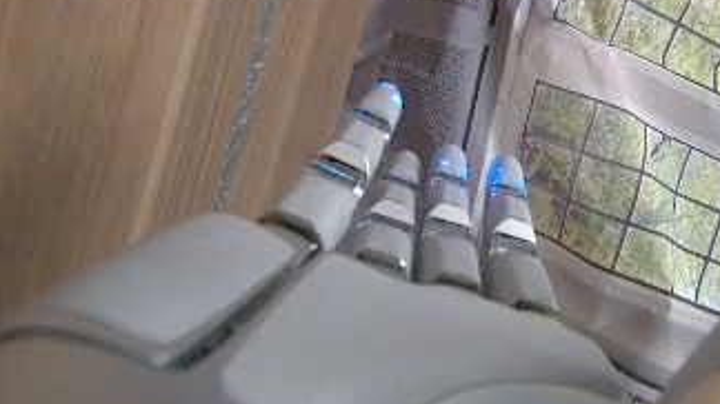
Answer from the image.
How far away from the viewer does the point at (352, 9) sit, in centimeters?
About 52.3 cm.
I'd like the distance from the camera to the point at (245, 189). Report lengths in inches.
About 16.2 in.
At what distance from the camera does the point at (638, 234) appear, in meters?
About 0.477 m.
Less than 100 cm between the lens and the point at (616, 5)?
Yes.
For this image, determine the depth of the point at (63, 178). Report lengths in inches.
About 9.2 in.
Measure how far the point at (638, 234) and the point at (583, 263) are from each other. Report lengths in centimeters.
About 7.0 cm.
